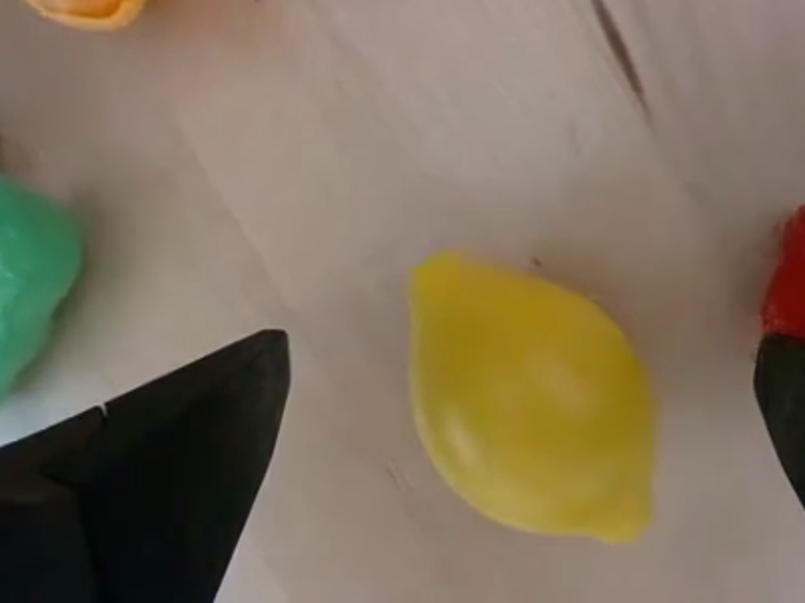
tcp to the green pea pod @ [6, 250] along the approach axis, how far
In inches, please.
To be level with the green pea pod @ [6, 250], the gripper must still advance 1.4 inches.
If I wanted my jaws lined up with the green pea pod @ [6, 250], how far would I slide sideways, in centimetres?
Measured left/right from the fingertips, the green pea pod @ [6, 250] sits 11.1 centimetres left.
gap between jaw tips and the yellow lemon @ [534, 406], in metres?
The gap from the gripper tips to the yellow lemon @ [534, 406] is around 0.013 metres.
